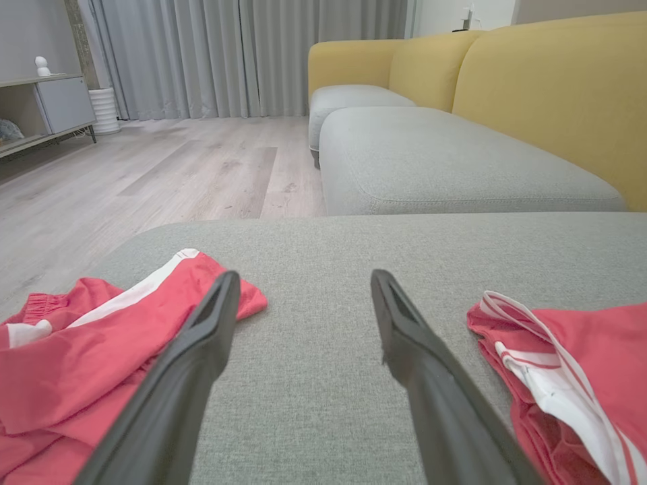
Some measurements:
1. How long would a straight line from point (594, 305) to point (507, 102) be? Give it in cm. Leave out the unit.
110.1
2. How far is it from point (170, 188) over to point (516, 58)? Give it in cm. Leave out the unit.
153.2
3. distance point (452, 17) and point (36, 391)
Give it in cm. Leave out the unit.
280.0
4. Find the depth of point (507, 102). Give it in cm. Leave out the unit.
116.3
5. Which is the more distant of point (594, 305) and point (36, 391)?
point (594, 305)
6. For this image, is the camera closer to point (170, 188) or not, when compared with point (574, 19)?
No
